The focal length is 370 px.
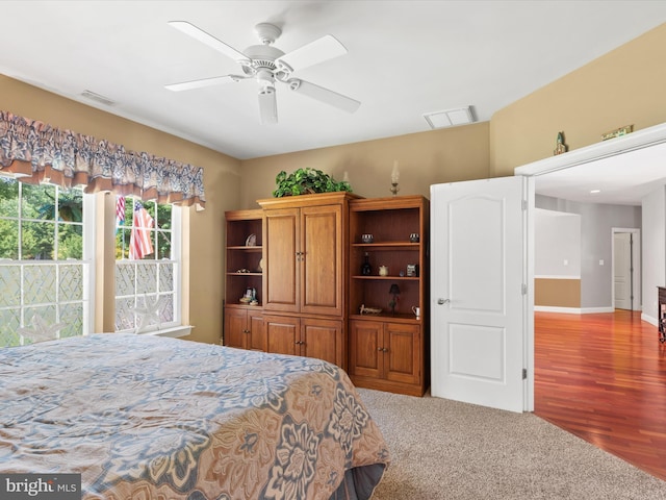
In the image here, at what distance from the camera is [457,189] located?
11.3ft

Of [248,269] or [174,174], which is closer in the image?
[174,174]

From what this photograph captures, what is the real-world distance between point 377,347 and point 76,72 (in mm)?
3464

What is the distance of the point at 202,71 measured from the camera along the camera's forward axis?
2779 millimetres

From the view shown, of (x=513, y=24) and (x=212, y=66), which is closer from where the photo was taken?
(x=513, y=24)

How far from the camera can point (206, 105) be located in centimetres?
338

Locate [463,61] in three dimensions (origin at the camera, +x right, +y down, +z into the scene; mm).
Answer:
(934, -1344, 2625)

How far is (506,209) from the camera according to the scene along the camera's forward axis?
323cm

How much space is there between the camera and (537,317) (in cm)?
784

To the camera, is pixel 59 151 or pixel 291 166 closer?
pixel 59 151

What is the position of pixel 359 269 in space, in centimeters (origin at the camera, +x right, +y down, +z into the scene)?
(30, 22, 415)

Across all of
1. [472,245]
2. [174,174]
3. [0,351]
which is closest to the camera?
[0,351]

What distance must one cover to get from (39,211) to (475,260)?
3.83m

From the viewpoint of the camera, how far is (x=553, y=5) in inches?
80.2

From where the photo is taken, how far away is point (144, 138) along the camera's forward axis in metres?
3.78

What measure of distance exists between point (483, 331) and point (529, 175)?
1.45 m

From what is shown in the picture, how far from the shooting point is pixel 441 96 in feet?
10.4

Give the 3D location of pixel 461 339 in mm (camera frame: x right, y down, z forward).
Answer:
(1201, 831, 3428)

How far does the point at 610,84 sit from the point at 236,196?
4.15 meters

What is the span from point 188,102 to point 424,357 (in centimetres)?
325

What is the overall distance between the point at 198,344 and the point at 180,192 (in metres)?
2.25

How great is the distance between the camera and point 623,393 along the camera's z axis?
140 inches

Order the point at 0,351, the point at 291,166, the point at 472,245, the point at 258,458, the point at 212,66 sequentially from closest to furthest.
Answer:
the point at 258,458, the point at 0,351, the point at 212,66, the point at 472,245, the point at 291,166
